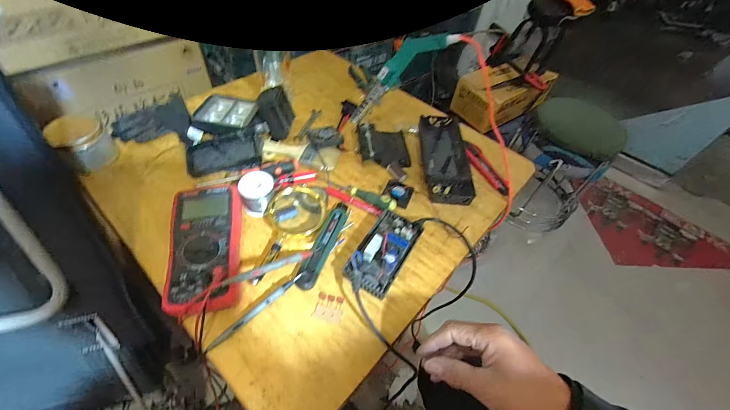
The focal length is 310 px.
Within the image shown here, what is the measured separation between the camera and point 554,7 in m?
1.072

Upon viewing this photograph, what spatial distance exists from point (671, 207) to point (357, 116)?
1.637 meters

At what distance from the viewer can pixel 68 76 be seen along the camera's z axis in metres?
0.620

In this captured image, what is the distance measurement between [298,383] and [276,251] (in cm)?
17.7

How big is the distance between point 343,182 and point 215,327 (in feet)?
0.998

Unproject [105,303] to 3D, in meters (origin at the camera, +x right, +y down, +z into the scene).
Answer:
(-0.370, 0.141, 0.444)

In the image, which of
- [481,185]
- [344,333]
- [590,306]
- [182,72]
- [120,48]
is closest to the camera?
[344,333]

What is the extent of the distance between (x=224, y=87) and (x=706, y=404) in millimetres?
1618

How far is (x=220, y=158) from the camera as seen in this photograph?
56.5 cm

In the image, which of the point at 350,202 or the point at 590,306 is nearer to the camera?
the point at 350,202

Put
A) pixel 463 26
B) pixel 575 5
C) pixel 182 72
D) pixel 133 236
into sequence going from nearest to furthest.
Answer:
pixel 133 236, pixel 182 72, pixel 575 5, pixel 463 26

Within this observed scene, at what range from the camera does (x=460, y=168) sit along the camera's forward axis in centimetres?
58.5

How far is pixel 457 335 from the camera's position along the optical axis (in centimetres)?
32.8

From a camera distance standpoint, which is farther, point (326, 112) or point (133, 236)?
point (326, 112)

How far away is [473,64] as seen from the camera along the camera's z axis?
1.541 meters

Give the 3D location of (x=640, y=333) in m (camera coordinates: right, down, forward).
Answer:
(0.960, 0.447, 1.085)

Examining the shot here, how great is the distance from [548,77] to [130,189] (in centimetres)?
144.2

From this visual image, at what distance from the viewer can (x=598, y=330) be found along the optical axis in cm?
113.8

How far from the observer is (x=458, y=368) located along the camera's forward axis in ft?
1.021

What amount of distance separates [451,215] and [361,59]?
75.4 cm

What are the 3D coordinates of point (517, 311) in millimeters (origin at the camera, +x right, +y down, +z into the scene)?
(491, 343, 1001)

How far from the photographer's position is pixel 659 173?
1381 millimetres

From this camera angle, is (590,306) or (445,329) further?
(590,306)
